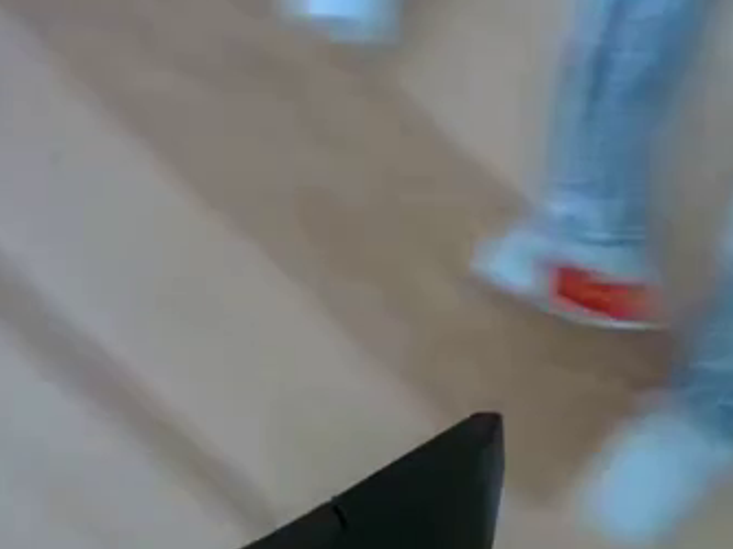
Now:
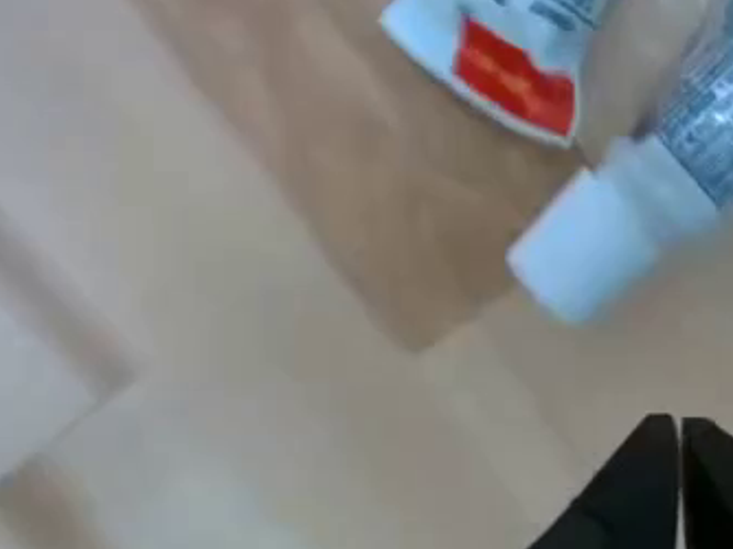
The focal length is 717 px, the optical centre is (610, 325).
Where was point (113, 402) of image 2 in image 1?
out of view
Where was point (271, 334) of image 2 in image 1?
hidden
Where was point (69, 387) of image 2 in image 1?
out of view
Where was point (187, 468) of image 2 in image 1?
out of view
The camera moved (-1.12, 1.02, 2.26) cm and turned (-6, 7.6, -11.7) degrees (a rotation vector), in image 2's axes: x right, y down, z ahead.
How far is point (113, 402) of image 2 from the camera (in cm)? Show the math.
Same point in image 1: out of view, so can't triangulate
Estimated depth ≈ 13.3 cm
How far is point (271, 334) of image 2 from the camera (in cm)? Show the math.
Same point in image 1: hidden, so can't triangulate
Estimated depth ≈ 12.7 cm
